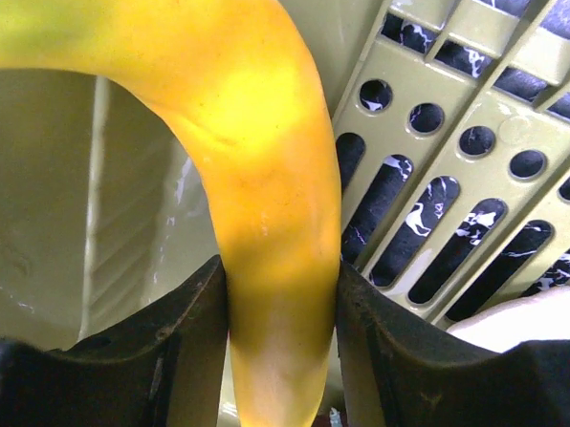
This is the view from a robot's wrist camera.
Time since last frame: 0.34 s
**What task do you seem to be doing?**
Picking up or placing a banana

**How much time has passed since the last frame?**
0.34 s

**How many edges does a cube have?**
A cube has twelve edges.

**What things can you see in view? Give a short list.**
A banana, a slotted plastic container, a pale rounded object, dark gripper fingers

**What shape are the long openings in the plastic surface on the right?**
They are elongated slots, many with rounded ends.

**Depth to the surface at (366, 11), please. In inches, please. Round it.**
4 inches.

